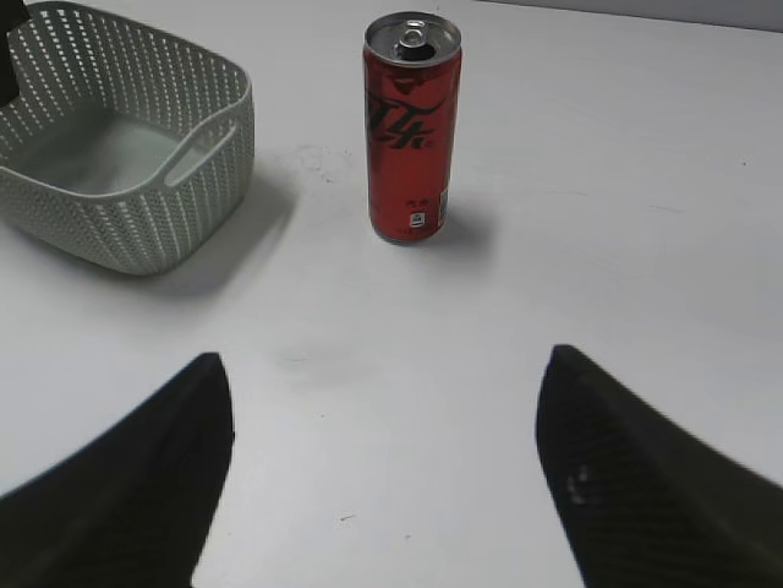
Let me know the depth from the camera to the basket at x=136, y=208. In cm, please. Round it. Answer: approx. 35 cm
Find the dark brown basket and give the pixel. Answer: No dark brown basket in view, so I can't say.
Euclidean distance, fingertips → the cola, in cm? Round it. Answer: approx. 25 cm
